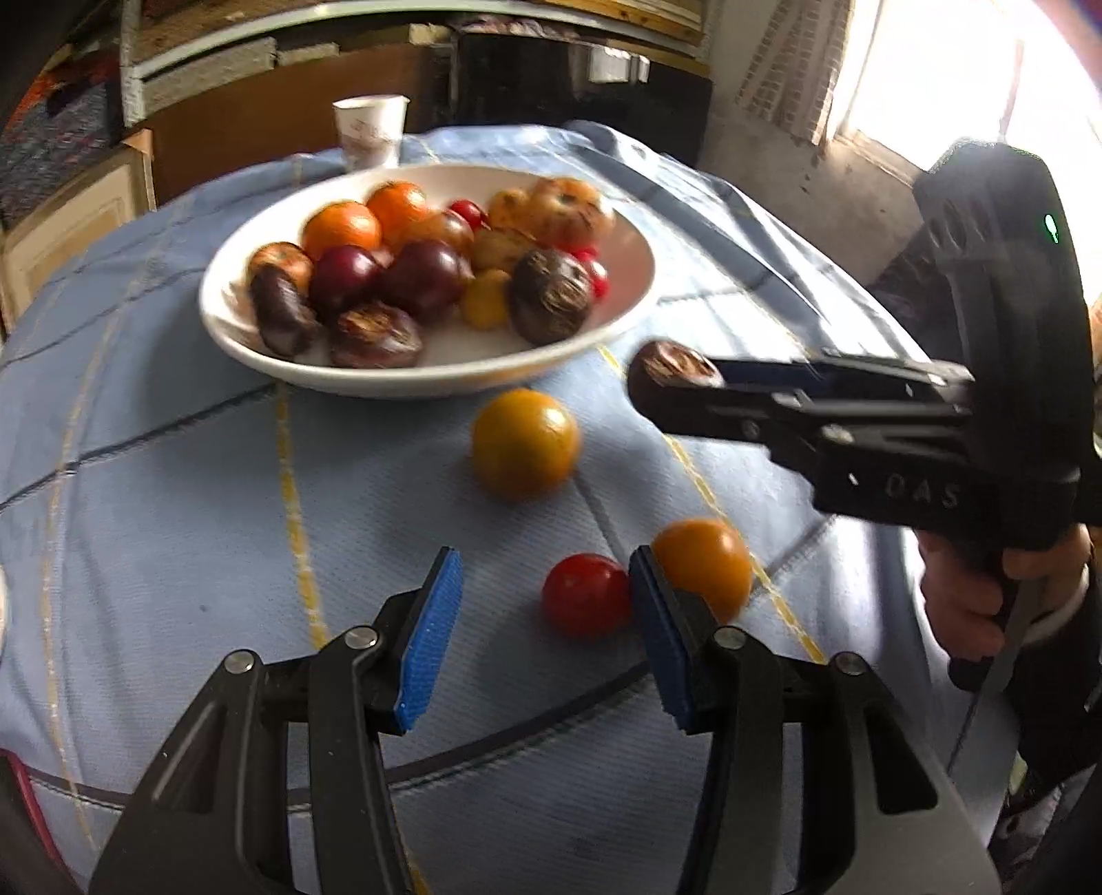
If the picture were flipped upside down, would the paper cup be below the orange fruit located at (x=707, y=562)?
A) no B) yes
B) yes
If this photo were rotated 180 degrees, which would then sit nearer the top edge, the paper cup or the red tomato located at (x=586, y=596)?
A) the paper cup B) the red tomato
B) the red tomato
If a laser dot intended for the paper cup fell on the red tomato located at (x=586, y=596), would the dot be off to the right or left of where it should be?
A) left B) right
B) right
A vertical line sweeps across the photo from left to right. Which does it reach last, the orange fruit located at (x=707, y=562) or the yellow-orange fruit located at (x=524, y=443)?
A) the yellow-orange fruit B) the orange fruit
B) the orange fruit
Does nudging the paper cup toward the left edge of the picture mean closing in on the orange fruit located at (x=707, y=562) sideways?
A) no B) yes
A) no
